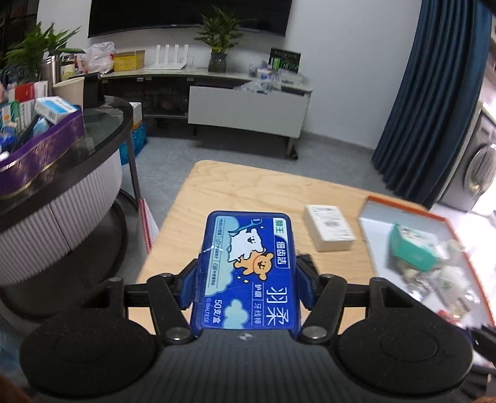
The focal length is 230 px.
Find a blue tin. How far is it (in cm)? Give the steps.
Position in the image: (247, 287)
Edge pixels: (197, 272), (295, 273)
Size in pixels = sqrt((295 - 197)^2 + (273 - 272)^2) = 98 px
True size ≈ 5.6 cm
Depth = focal length * true size / size in pixels = 230 * 5.6 / 98 = 13.1 cm
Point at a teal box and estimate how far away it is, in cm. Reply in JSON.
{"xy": [410, 246], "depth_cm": 27.1}
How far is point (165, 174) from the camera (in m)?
1.082
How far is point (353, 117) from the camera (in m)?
1.541
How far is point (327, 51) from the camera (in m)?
1.215
